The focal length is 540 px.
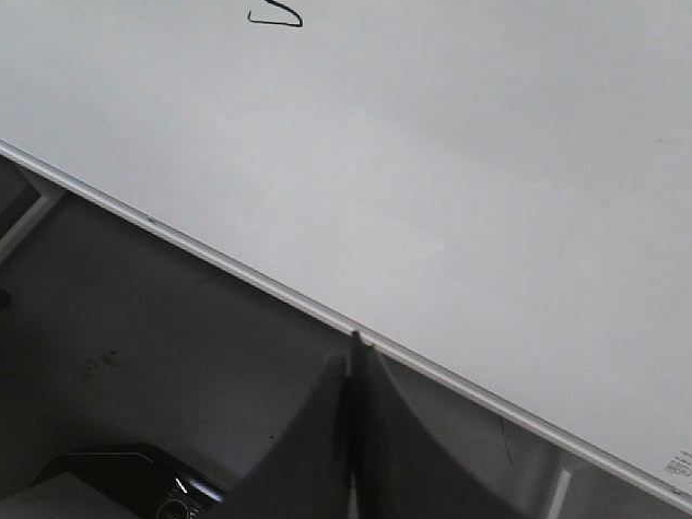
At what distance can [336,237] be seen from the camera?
0.461 metres

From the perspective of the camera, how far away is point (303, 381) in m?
1.166

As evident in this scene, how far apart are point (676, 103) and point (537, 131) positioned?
0.079m

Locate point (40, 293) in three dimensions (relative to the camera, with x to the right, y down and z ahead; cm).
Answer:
(-70.7, 7.8, 126.0)

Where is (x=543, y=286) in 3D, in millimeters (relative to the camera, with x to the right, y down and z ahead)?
(148, 20, 407)

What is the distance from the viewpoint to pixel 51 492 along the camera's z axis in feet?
2.627

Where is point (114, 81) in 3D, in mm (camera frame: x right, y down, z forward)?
(-206, -159, 479)

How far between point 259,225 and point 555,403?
29.4 cm

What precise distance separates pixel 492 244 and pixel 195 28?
0.287m

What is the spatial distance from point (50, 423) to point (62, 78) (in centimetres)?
88.6

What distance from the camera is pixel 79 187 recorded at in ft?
1.822

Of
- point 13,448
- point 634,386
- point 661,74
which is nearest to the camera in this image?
point 661,74

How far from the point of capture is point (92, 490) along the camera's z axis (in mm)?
878

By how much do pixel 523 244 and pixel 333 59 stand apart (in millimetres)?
194

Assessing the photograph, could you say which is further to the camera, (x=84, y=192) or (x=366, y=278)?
(x=84, y=192)

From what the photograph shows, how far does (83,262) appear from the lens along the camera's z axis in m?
1.288

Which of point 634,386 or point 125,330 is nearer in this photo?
point 634,386

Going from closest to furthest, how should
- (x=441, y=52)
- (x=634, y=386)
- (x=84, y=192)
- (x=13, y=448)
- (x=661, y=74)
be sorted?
(x=661, y=74)
(x=441, y=52)
(x=634, y=386)
(x=84, y=192)
(x=13, y=448)

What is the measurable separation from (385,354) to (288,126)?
0.223 m

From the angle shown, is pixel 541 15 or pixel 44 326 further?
pixel 44 326

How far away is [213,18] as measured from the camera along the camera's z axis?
414 mm

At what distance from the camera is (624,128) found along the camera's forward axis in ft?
1.110

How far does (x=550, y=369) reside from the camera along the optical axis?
43.6 cm
